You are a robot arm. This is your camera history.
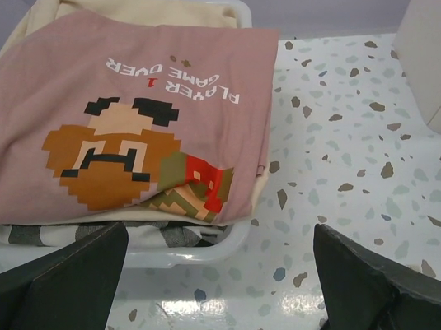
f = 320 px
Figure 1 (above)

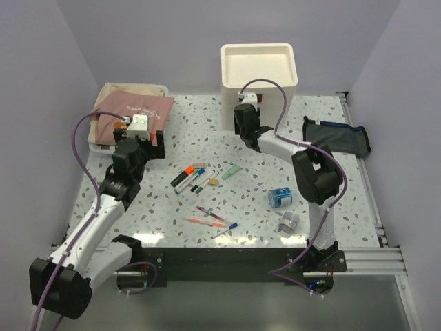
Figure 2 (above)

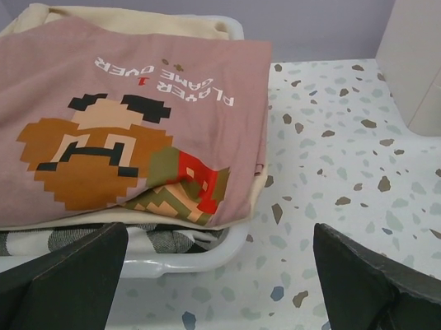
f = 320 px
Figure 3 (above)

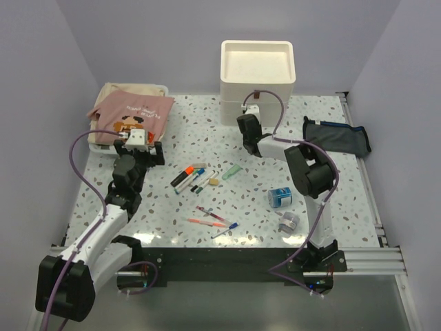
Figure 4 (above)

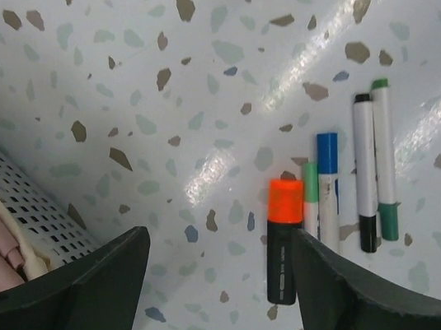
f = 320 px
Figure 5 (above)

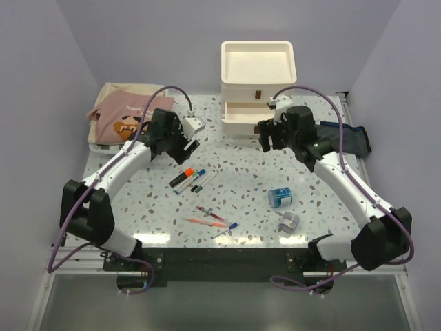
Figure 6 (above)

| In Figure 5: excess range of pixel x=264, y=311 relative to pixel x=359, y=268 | 18.4 cm |
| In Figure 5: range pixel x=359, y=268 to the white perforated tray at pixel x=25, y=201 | 25.7 cm |
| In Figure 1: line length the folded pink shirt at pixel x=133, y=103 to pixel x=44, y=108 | 7.2 cm |
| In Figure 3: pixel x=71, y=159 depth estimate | 23.0 cm |
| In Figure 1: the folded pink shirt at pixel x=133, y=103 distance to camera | 29.0 cm |
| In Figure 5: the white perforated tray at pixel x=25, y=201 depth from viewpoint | 25.8 cm |
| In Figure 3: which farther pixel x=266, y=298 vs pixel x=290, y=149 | pixel x=290, y=149 |
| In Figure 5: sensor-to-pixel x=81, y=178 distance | 29.7 cm |
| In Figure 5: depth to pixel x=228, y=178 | 26.9 cm |
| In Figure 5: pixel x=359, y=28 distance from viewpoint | 23.6 cm |
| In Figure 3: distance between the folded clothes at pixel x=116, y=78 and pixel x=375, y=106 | 35.7 cm |
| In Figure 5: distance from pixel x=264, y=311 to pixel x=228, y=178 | 12.3 cm |
